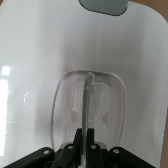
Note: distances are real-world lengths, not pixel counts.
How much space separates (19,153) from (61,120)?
7.4 centimetres

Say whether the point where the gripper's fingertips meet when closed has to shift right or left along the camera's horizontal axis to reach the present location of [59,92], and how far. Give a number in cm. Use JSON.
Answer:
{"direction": "left", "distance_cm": 3.9}

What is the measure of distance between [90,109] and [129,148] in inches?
3.97

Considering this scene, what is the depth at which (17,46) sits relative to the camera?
7.96 inches

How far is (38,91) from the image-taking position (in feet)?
0.691

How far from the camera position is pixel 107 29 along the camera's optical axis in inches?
8.93

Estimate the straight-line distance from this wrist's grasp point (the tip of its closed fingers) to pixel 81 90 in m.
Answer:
0.078

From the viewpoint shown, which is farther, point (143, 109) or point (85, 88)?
point (143, 109)

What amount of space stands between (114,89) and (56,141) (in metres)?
0.128

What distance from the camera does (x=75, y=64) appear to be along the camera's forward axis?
21.9 cm

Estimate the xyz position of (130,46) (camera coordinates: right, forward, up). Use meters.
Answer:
(0.083, 0.236, 0.066)

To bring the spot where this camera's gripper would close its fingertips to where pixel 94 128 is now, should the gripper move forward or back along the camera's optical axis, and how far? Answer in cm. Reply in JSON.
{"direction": "forward", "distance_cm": 6.3}

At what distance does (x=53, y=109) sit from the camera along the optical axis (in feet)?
0.703

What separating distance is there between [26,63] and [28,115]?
0.077 meters

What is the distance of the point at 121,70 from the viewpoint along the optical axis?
0.235m

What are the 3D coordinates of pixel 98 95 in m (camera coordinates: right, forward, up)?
(0.025, 0.228, -0.020)

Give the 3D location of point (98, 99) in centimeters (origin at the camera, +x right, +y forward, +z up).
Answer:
(2.5, 22.8, -2.6)

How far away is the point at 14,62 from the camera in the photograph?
0.663 ft

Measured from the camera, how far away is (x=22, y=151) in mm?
202

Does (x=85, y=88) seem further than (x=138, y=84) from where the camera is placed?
No

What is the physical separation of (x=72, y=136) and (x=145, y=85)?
0.158 metres

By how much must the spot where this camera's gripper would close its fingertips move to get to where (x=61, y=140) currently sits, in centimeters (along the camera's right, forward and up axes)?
(-3.7, 5.1, -2.6)

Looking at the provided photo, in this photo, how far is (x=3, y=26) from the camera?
19.7 centimetres

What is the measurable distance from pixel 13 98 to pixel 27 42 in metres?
0.084
